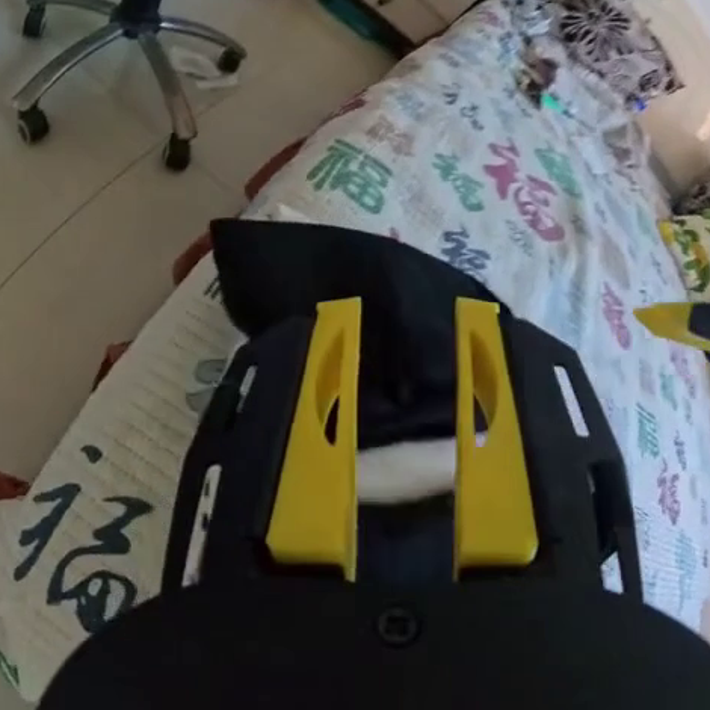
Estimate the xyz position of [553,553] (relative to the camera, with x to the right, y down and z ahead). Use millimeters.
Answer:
(31, 34, 62)

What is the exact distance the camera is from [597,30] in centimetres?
129.3

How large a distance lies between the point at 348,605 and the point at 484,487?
0.032 metres

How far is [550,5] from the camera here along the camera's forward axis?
132.6 centimetres

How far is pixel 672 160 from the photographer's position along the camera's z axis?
5.749 ft

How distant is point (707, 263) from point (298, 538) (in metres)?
2.066

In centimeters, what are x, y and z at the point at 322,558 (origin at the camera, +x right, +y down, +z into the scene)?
(-0.6, 3.4, 6.7)

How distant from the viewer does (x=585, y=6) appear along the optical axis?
1.262 metres

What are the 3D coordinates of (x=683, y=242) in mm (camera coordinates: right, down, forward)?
(1408, -448, 1429)

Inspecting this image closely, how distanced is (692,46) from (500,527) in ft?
8.462

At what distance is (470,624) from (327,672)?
0.065ft

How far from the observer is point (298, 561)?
2.70 inches

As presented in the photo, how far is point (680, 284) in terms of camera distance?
1.380 m

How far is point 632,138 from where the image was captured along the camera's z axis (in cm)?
138.8

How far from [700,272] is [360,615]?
200.6 cm

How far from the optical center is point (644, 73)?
136.3cm

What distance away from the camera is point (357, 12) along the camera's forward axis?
5.224 ft
